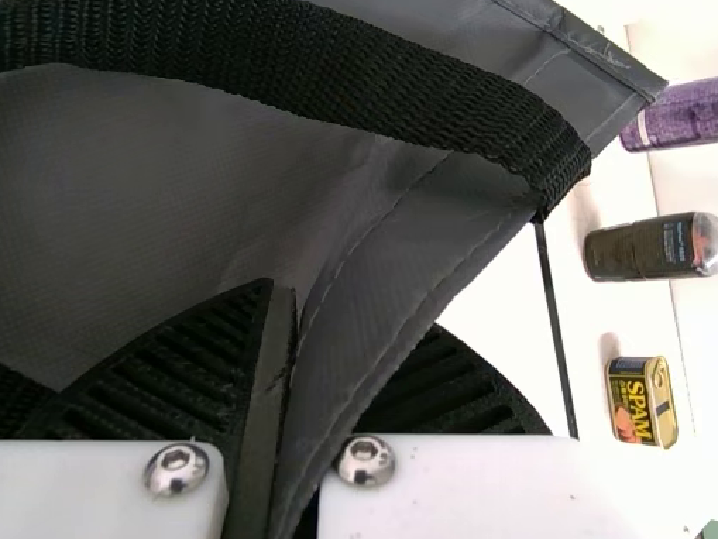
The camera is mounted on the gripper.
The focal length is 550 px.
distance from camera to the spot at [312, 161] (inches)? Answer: 8.8 in.
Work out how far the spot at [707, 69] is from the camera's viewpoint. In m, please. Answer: 0.695 m.
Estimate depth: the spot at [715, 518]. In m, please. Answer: 0.770 m.
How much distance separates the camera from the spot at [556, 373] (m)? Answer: 0.573 m.
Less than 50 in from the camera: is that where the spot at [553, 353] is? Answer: Yes.
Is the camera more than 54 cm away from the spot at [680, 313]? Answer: Yes.
